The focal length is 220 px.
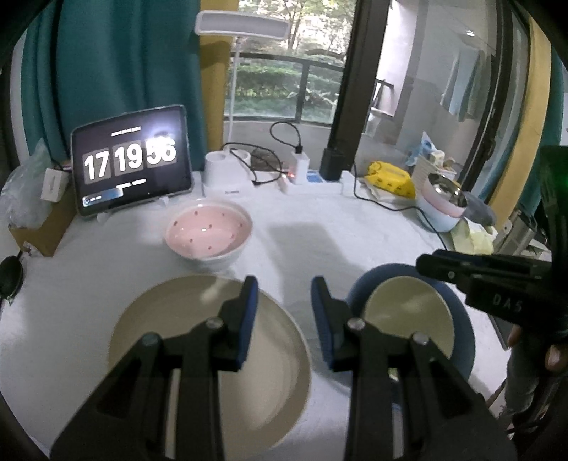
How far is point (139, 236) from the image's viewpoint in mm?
296

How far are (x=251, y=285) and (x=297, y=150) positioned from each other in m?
0.368

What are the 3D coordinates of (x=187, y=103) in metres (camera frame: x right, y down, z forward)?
(-0.181, -0.240, 0.337)

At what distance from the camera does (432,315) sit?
7.10 inches

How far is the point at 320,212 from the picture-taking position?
41.5 cm

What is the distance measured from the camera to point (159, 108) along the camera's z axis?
1.051 ft

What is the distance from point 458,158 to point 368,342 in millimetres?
1303

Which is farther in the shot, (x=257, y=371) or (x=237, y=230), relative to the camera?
(x=237, y=230)

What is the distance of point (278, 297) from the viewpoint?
10.42 inches

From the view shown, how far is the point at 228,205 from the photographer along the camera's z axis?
311mm

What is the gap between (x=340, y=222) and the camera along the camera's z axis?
15.74 inches

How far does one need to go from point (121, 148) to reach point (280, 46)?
0.621 metres

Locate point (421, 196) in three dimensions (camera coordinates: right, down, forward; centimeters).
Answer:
(30.9, -7.2, 40.5)

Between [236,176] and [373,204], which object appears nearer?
[236,176]

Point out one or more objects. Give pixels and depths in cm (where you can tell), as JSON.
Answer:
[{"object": "tablet clock", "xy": [131, 164], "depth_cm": 31.7}, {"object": "pink dotted bowl", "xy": [208, 235], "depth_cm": 31.7}, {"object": "small pale green plate", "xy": [408, 312], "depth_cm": 18.9}, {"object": "big beige plate", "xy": [171, 310], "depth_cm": 20.6}, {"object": "larger blue plate", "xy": [465, 336]}]

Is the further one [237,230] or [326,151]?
[326,151]

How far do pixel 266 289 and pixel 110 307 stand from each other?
21.1 cm

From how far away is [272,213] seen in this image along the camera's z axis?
0.394 m
